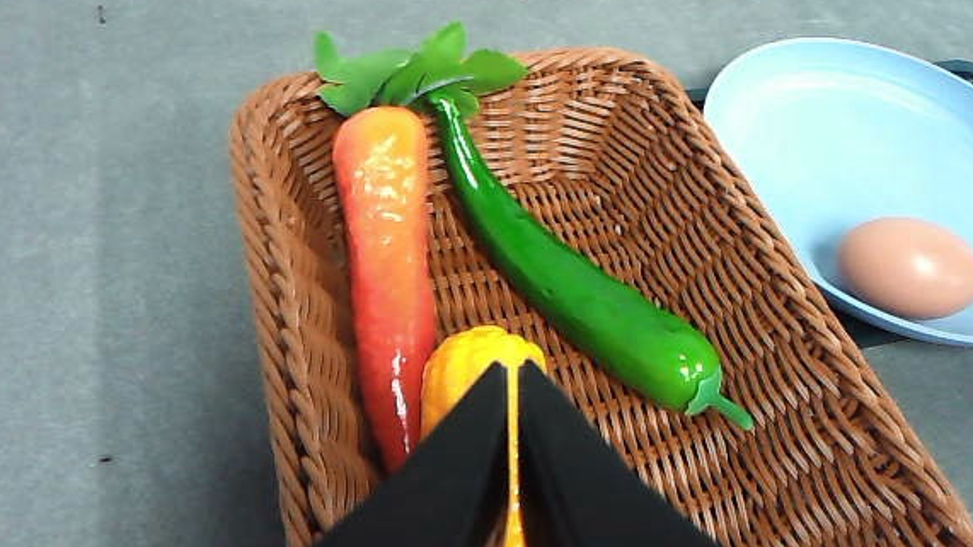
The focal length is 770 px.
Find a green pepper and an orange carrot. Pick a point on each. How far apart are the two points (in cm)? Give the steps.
Green pepper: at (646, 346), depth ≈ 28.8 cm
Orange carrot: at (382, 172), depth ≈ 29.3 cm
Difference in the image plane ≈ 11.8 cm
Depth difference = 29.3 - 28.8 = 0.5 cm
Distance = √(difference in the image plane² + depth difference²) = √(11.8² + 0.5²) = 11.8 cm
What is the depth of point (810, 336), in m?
0.286
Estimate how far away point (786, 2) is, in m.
0.538
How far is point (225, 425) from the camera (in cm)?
29.1
